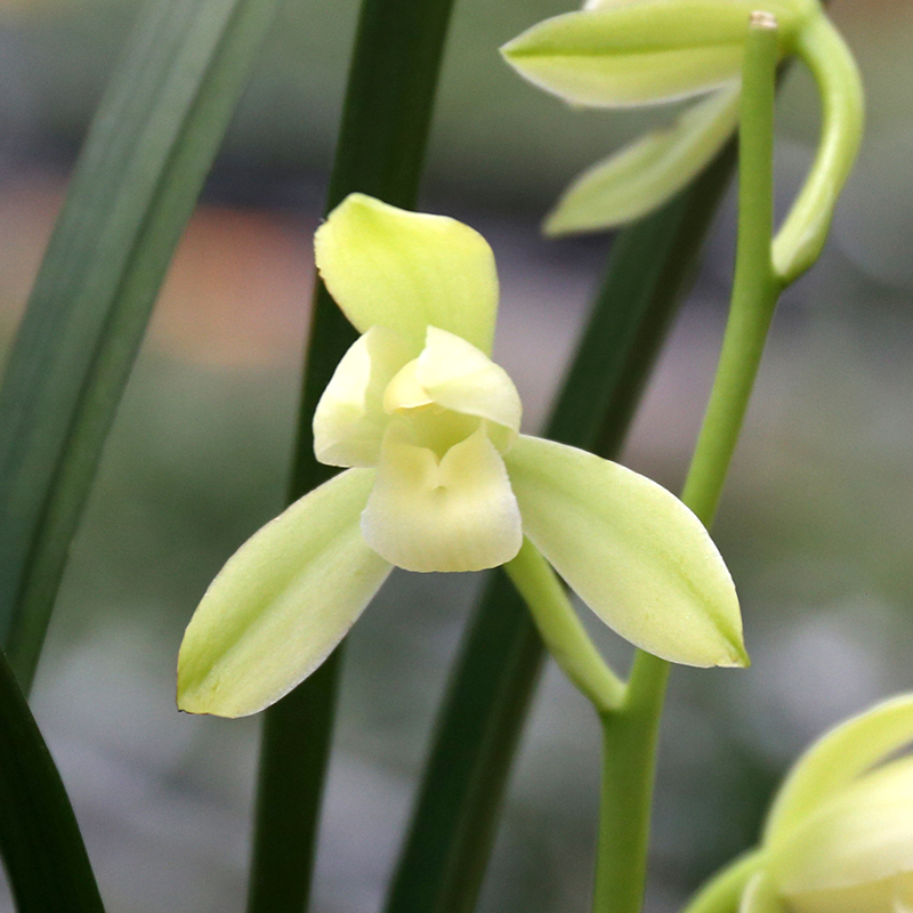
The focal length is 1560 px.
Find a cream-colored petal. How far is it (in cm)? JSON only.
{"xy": [281, 604], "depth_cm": 11.5}
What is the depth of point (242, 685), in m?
0.112
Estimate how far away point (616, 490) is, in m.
0.116
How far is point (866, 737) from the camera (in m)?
0.138
